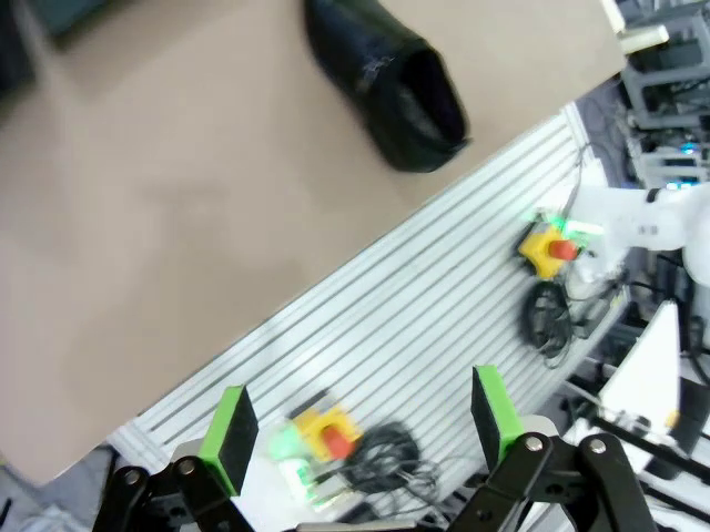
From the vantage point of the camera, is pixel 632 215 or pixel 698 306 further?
pixel 698 306

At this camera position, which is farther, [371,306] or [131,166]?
[371,306]

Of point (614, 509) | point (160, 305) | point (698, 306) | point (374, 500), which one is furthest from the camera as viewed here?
point (698, 306)

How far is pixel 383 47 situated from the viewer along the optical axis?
0.334 metres

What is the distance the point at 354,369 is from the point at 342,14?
49.6cm

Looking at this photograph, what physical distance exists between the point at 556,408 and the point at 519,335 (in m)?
0.271

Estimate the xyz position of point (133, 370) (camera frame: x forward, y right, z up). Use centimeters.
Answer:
(36.2, -23.2, -10.2)

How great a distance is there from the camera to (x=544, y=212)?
0.732 meters

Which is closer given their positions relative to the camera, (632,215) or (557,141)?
(632,215)

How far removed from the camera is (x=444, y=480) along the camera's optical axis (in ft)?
2.459

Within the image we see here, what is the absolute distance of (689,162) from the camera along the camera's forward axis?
179.5 centimetres

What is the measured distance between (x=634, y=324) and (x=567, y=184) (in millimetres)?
1802

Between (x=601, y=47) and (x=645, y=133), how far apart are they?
2.023 m

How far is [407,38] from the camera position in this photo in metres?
0.332

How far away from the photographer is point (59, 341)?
1.063 feet

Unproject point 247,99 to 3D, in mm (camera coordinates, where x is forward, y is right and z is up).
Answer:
(371, -113, 174)

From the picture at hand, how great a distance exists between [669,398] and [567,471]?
1404 millimetres

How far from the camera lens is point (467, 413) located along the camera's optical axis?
74.7cm

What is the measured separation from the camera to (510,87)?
0.500 meters

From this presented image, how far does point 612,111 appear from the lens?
74.04 inches

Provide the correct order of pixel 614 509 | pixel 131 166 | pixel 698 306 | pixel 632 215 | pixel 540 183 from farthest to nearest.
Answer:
pixel 698 306 > pixel 540 183 > pixel 632 215 > pixel 131 166 > pixel 614 509

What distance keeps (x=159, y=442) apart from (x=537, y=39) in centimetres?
84.2

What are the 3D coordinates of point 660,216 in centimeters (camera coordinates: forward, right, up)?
(55.6, 52.0, 9.6)
